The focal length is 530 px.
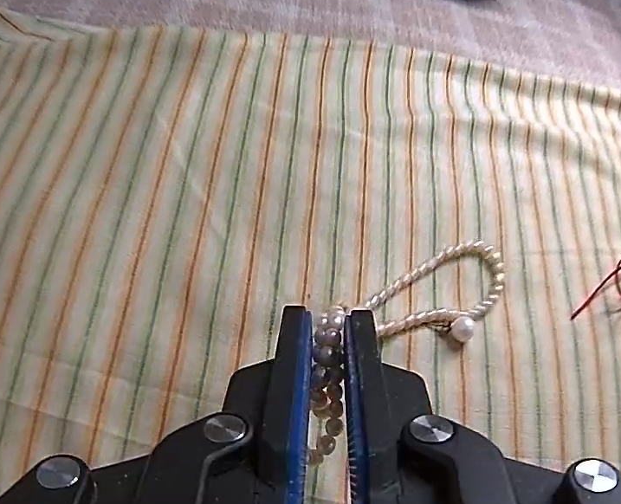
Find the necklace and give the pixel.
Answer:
(461, 285)

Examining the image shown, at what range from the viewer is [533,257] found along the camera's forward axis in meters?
0.194

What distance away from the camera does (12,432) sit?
131 millimetres

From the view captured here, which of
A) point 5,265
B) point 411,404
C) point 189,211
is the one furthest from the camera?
point 189,211

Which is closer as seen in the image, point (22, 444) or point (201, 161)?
point (22, 444)

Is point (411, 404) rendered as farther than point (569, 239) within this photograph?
No

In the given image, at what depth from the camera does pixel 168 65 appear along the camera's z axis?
201 mm

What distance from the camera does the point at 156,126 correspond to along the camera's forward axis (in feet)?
0.619

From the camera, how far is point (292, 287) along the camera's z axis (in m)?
0.171

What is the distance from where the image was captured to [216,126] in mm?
195

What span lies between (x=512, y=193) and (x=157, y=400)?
0.508 feet

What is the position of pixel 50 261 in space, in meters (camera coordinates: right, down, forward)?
(-0.083, 0.005, 0.157)

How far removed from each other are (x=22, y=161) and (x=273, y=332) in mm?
108

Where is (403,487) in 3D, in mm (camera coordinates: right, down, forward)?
(14, 36, 74)

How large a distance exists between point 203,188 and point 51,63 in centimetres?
8.8

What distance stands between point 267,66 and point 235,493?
18.0 centimetres

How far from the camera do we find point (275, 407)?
8.7 centimetres

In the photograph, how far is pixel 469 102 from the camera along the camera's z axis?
227 millimetres
